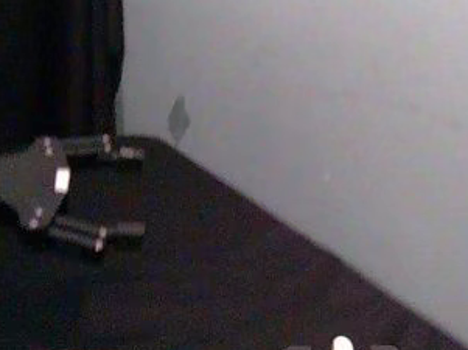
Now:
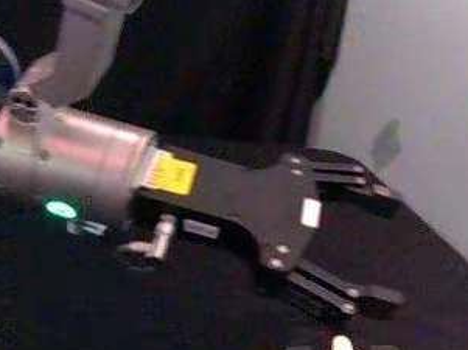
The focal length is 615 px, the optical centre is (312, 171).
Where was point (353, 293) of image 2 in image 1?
[103, 233]
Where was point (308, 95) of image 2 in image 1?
[106, 87]
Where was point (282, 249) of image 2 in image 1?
[38, 212]
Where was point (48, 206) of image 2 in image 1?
out of view
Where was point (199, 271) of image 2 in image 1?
[4, 259]
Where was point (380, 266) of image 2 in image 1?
[176, 222]
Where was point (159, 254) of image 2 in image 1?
out of view
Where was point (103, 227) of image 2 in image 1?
out of view
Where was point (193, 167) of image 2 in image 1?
out of view
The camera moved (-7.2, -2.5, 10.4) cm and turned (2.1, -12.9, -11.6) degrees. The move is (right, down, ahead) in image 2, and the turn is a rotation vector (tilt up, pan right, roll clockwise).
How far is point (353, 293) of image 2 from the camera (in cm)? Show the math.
Match in image 1: (103, 233)
Lens distortion: small
With the camera's turn undone = (103, 233) rotated by (-2.1, 12.9, 11.6) degrees = (238, 224)
Shift in x = 238 − 353 = -115 px
Pixels from centre = 238 − 312 = -74 px
Depth = (focal length × move right − pixels from centre × move ahead) ÷ shift = (615 × (-7.2) − (-74) × 10.4) ÷ (-115) = (-4428 − (-769.6)) ÷ (-115) = -3658.4 ÷ (-115) = 31.8 cm
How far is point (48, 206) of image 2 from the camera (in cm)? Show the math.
Match in image 1: out of view, so can't triangulate
Depth by eye ≈ 32.1 cm
